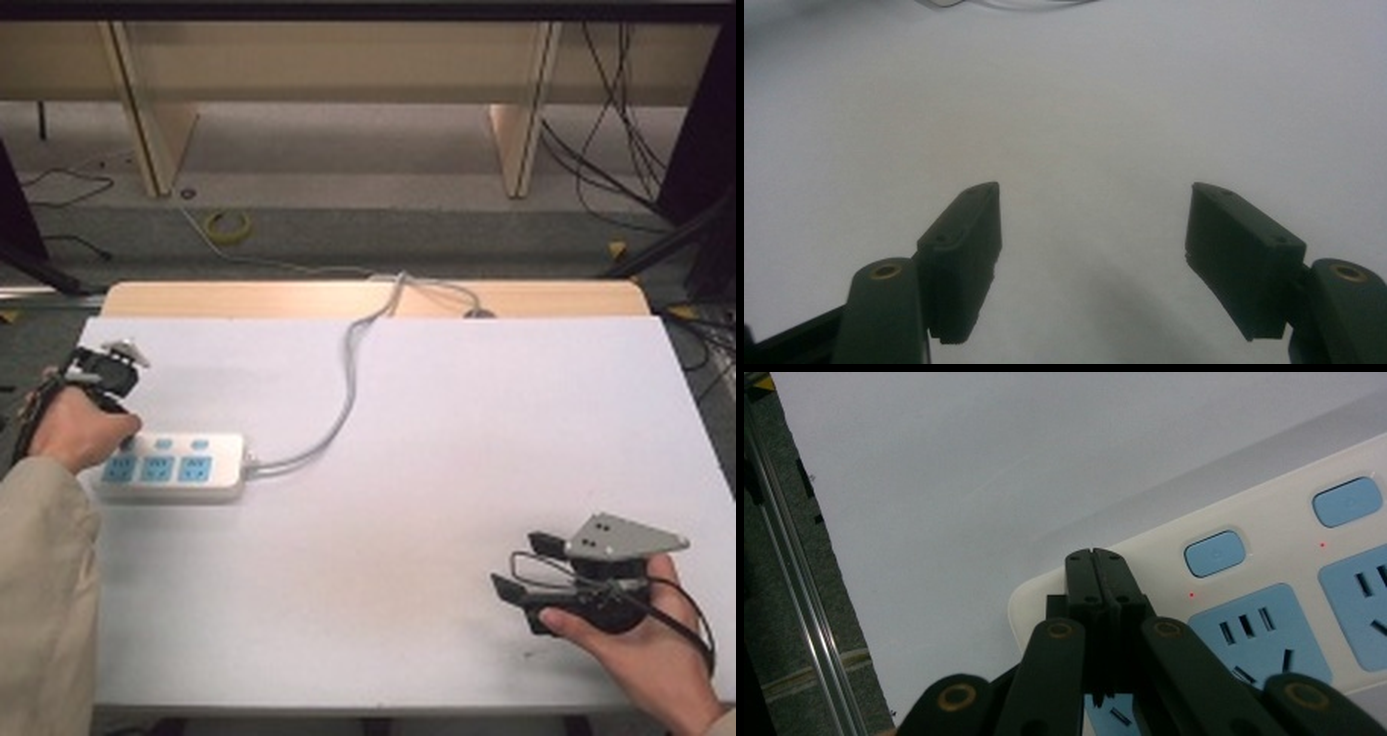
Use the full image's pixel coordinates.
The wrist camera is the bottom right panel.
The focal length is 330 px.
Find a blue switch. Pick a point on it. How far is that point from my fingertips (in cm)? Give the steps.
Where the fingertips would meet: at (1094, 576), depth ≈ 11.4 cm
Blue switch: at (1214, 553), depth ≈ 10.7 cm
Forward = object depth - fingertip depth = 10.7 - 11.4 = -0.7 cm
Right of the fingertips ≈ 3.9 cm
Down from the fingertips ≈ -0.8 cm
Straight-line distance = sqrt(forward^2 + right^2 + down^2) = sqrt((-0.7)^2 + 3.9^2 + (-0.8)^2) = 4.0 cm
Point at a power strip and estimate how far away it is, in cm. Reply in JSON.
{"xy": [1275, 569], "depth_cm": 10.4}
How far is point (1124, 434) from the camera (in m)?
0.142
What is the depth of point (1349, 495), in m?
0.100
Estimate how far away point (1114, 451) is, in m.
0.143
